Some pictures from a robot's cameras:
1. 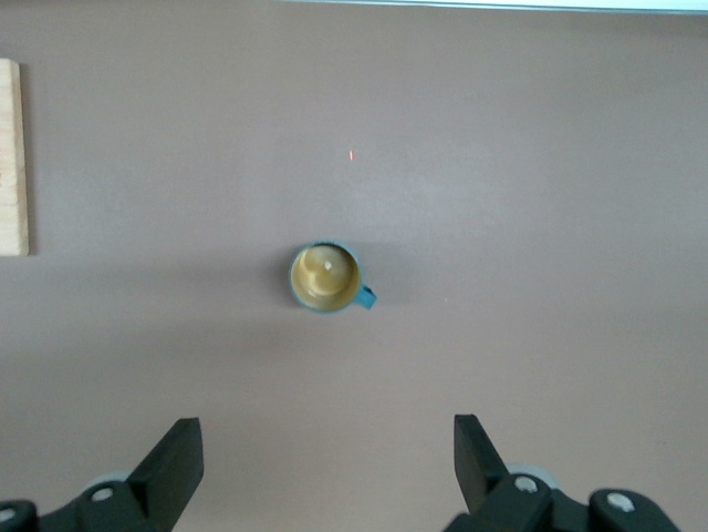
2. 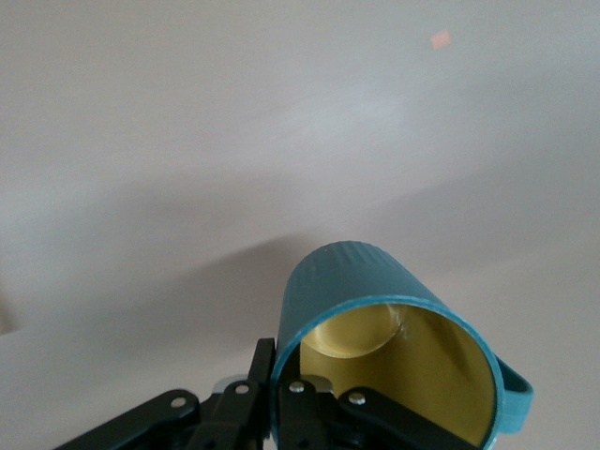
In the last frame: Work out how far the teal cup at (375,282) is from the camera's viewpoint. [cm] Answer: 13.8 cm.
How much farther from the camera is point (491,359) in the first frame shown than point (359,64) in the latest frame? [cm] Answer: 30.3 cm.
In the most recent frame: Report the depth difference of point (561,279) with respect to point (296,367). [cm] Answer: 20.5 cm.
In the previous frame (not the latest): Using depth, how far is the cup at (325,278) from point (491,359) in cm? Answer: 25.2 cm.
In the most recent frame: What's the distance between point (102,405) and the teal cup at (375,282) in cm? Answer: 29.4 cm.
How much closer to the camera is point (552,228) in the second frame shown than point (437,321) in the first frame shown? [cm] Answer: 24.9 cm.
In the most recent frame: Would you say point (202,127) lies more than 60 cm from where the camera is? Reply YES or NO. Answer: NO.
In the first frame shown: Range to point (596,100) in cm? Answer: 56.0 cm.
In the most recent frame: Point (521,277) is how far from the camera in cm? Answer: 33.4 cm.
